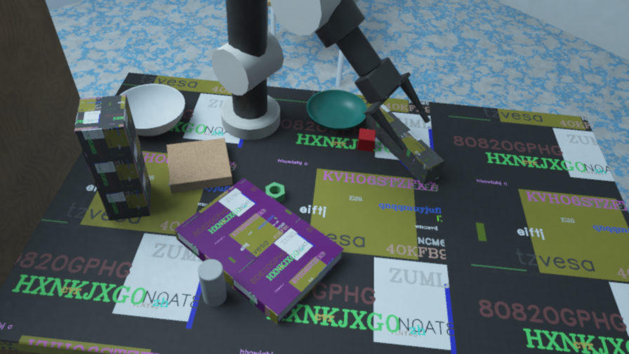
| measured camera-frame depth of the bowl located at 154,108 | 102.7 cm |
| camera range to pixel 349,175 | 93.6 cm |
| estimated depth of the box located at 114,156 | 73.5 cm |
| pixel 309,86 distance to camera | 261.7 cm |
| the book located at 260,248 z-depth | 78.0 cm |
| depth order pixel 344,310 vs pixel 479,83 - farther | pixel 479,83 |
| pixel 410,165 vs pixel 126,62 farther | pixel 126,62 |
